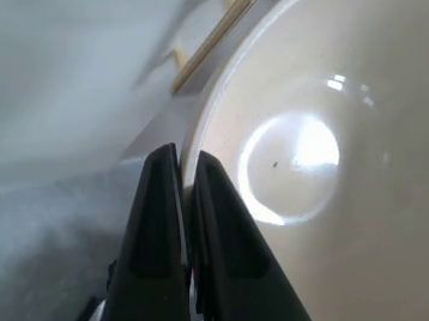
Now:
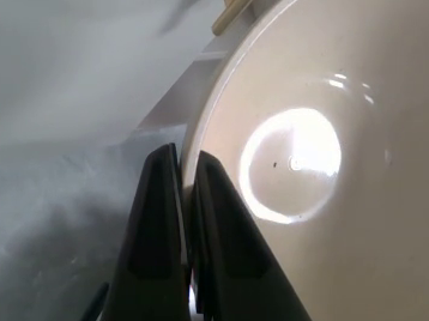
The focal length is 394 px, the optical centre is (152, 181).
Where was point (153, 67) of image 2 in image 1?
[129, 113]
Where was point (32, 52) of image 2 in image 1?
[27, 108]
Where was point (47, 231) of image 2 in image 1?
[40, 252]
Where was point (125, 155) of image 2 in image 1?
[112, 181]
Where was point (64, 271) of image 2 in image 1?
[55, 288]
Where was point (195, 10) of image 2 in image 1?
[156, 75]
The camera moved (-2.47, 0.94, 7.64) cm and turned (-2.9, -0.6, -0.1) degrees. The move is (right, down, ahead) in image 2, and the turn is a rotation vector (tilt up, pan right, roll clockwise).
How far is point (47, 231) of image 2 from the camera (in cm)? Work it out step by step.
In image 1: (40, 252)
Lens distortion: small
With the camera's turn undone = (40, 252) rotated by (2.9, 0.6, 0.1) degrees = (45, 231)
Disparity in x = 45 − 47 = -2 px, too small to triangulate
Depth by eye ≈ 78.1 cm
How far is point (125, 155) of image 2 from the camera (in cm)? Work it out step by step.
In image 1: (112, 181)
Lens distortion: small
With the camera's turn undone = (112, 181) rotated by (2.9, 0.6, 0.1) degrees = (116, 161)
Disparity in x = 116 − 125 = -9 px, too small to triangulate
Depth by eye ≈ 85.3 cm
